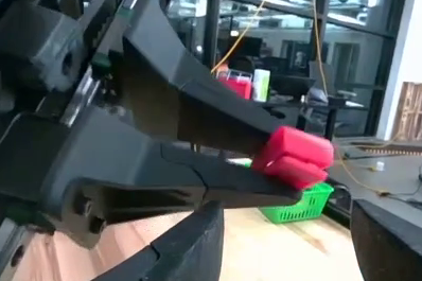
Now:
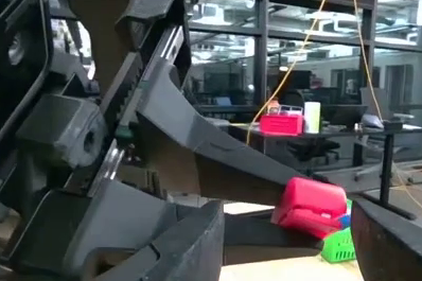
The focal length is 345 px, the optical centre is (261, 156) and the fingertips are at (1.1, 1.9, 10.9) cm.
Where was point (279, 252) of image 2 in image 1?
[258, 199]
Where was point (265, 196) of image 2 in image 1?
[246, 144]
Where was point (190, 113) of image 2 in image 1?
[178, 49]
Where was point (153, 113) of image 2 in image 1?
[140, 42]
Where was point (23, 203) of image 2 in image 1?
out of view
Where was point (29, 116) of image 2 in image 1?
out of view
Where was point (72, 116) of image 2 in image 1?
[51, 30]
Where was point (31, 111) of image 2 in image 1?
[0, 18]
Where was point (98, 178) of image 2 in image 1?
[70, 108]
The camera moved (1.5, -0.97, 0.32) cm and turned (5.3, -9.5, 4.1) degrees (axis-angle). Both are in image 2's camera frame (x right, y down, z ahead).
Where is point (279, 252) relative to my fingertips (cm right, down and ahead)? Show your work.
Same point in image 1: (258, 199)
Lens distortion: small
With the camera's turn undone = (258, 199) rotated by (-5.3, 9.5, -4.1) degrees = (320, 231)
Parallax in x = 320 - 279 = 41 px
Pixels from centre = 320 - 261 = 59 px
Depth = (focal length · move right - pixels from centre · move ahead) / parallax = (345 · 1.5 - 59 · 0.32) / 41 = (517.5 - 18.88) / 41 = 498.62 / 41 = 12.2 cm
Right of the camera = (x - centre x) · depth / focal length = (279 - 261) · 12.2 / 345 = 0.6 cm
Down from the camera = (y - centre y) · depth / focal length = (252 - 156) · 12.2 / 345 = 3.4 cm
Offset = (right, down, depth) - fingertips = (0.6, 3.4, 12.2) - (1.1, 1.9, 10.9) = (-0.5, 1.5, 1.3) cm
Would closing now pinch that exact spot? no
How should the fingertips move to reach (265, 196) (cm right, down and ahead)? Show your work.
Same point in image 1: (246, 144)
Lens distortion: small
With the camera's turn undone = (246, 144) rotated by (-5.3, 9.5, -4.1) degrees = (304, 175)
Parallax in x = 304 - 265 = 39 px
Pixels from centre = 304 - 261 = 43 px
Depth = (focal length · move right - pixels from centre · move ahead) / parallax = (345 · 1.5 - 43 · 0.32) / 39 = (517.5 - 13.76) / 39 = 503.74 / 39 = 12.9 cm
Right of the camera = (x - centre x) · depth / focal length = (265 - 261) · 12.9 / 345 = 0.1 cm
Down from the camera = (y - centre y) · depth / focal length = (196 - 156) · 12.9 / 345 = 1.5 cm
Offset = (right, down, depth) - fingertips = (0.1, 1.5, 12.9) - (1.1, 1.9, 10.9) = (-1.0, -0.4, 2.0) cm
Would closing now pinch that exact spot? no
